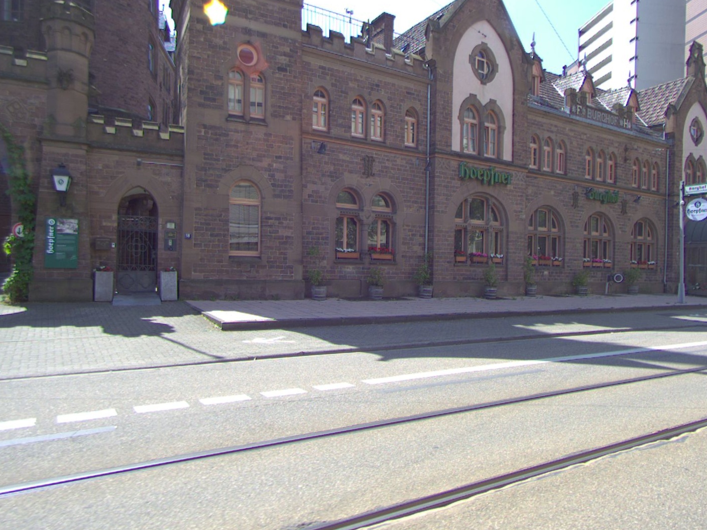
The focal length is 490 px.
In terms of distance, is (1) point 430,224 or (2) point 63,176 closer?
(2) point 63,176

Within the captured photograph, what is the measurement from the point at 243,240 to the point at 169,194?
97.4 inches

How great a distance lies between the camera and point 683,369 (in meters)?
7.61

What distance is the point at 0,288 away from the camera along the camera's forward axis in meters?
13.7

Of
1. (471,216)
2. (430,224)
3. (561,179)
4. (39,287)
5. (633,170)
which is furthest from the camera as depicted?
(633,170)

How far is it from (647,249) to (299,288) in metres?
21.7

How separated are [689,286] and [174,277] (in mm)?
25846

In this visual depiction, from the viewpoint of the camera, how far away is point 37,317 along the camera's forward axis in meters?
10.3

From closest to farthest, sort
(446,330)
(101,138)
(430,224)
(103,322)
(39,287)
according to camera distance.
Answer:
(103,322) < (446,330) < (39,287) < (101,138) < (430,224)

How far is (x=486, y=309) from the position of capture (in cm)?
1491

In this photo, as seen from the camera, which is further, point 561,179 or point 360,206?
point 561,179

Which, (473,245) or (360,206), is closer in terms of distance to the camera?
(360,206)

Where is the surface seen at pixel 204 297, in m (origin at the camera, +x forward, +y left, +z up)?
(13.77, 4.21, -0.88)

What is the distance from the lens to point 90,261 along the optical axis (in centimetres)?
1328

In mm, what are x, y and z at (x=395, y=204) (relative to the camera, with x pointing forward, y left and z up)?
(18111, -1518, 2134)

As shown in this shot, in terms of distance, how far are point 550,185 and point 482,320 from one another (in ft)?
39.4

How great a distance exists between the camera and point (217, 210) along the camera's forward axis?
1434cm

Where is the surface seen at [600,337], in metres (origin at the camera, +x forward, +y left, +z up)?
(11.36, -5.57, -1.57)

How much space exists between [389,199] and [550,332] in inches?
310

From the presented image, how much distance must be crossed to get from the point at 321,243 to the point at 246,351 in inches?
334

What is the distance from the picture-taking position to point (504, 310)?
1533cm

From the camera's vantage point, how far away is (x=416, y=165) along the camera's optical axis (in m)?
18.6

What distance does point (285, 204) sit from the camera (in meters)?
15.4
